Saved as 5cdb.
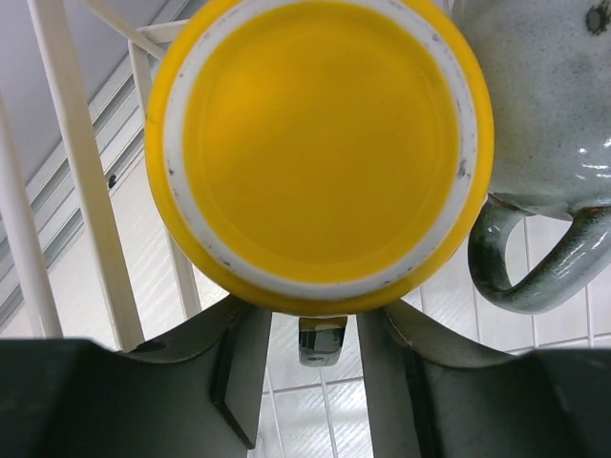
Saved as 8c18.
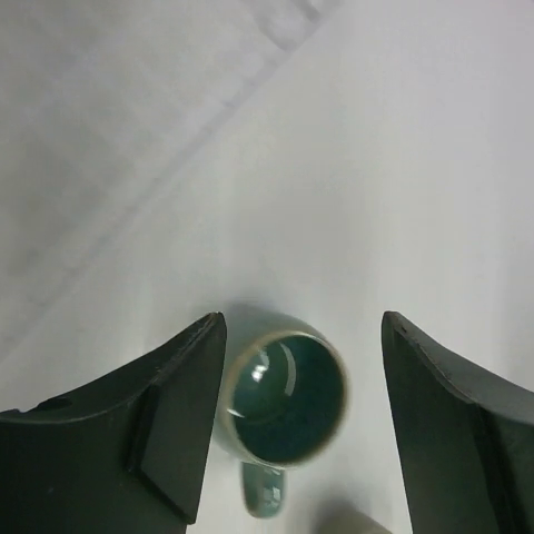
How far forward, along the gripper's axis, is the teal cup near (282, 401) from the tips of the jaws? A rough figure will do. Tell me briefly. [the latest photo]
Estimated 7 cm.
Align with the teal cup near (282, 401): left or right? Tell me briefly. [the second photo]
From what I can see, left.
